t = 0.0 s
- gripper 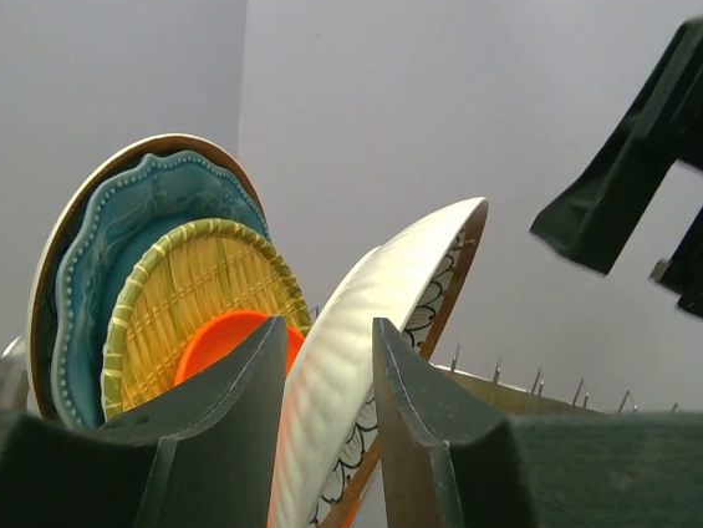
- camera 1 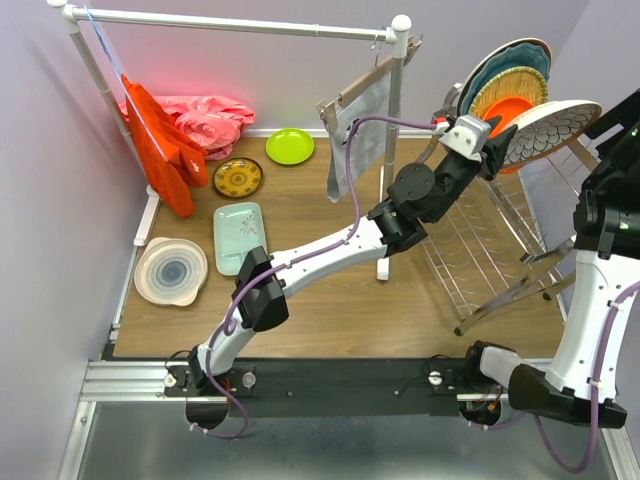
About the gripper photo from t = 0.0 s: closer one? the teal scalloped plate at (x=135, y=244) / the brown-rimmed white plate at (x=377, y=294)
the brown-rimmed white plate
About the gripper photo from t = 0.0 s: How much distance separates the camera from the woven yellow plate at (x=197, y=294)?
277 millimetres
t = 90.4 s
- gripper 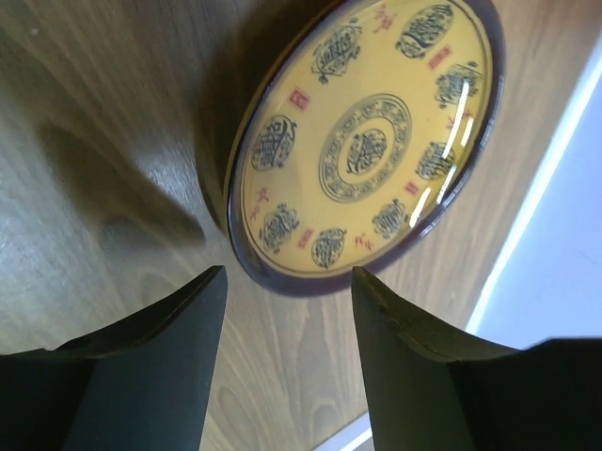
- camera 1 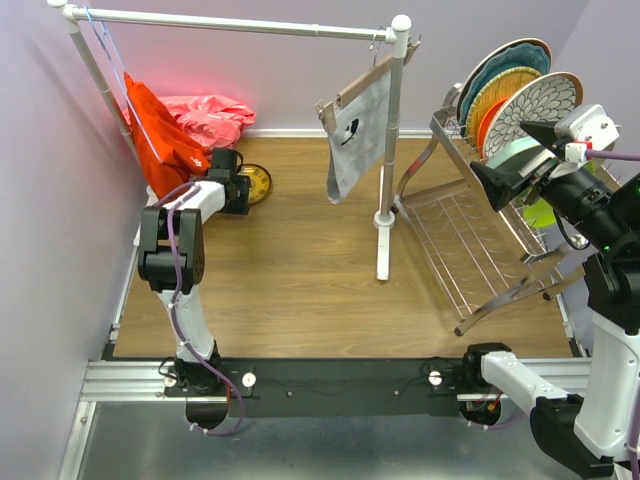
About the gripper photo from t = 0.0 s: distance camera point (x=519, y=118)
454 millimetres
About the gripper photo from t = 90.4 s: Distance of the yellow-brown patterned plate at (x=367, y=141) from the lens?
169 millimetres
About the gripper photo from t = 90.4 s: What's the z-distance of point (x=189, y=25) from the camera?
105 millimetres
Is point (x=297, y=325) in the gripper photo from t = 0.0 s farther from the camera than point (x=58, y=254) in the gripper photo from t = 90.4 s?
yes
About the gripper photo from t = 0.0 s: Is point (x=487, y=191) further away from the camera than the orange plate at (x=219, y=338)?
yes
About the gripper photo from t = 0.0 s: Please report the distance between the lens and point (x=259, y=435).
104 millimetres
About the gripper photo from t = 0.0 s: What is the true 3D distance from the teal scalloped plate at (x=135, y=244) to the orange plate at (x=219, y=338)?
71 millimetres
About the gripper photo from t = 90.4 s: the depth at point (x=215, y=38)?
111 millimetres
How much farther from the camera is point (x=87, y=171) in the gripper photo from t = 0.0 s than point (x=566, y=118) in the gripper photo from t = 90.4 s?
241 millimetres
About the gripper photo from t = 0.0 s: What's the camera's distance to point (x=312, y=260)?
632 millimetres
